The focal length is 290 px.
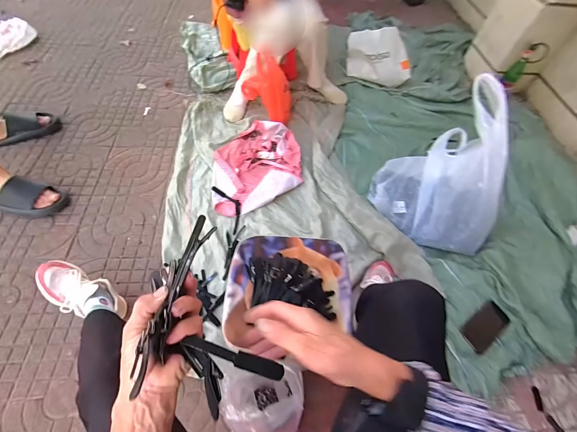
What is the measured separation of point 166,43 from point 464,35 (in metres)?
1.852

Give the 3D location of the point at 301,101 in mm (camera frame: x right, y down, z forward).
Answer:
(66, -563, 1421)

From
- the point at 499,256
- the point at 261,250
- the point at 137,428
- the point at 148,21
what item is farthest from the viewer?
the point at 148,21

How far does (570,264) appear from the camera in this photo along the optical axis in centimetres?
96.1

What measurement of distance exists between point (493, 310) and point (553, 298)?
195mm

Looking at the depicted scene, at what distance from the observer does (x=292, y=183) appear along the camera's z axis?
1.106m

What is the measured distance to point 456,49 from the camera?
1813 millimetres

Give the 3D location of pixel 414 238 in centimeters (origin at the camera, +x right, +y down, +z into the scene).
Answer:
(43.5, 7.6, 99.7)

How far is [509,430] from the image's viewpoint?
0.255 metres

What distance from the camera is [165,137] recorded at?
4.159ft

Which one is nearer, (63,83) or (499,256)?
(499,256)

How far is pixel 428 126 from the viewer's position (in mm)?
1363

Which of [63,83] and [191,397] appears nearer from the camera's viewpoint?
[191,397]

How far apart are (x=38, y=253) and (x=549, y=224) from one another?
1.736m

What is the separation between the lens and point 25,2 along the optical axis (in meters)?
1.917

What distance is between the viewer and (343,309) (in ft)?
1.979

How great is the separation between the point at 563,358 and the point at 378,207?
26.64 inches

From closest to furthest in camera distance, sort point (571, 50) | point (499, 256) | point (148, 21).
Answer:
point (499, 256) < point (571, 50) < point (148, 21)

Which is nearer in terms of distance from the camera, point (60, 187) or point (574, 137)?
point (60, 187)

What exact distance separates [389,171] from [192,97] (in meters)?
1.015

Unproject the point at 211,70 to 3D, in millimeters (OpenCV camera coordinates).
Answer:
(-407, -770, 1530)

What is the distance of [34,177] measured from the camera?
108.8 cm

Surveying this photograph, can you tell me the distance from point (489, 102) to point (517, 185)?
45.1cm
